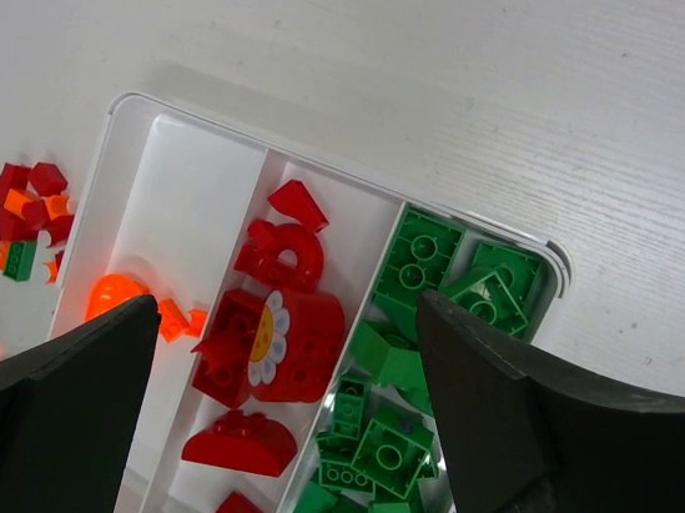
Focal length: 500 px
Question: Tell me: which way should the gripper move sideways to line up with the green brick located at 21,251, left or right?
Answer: left

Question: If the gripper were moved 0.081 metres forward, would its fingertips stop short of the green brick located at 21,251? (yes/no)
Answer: yes

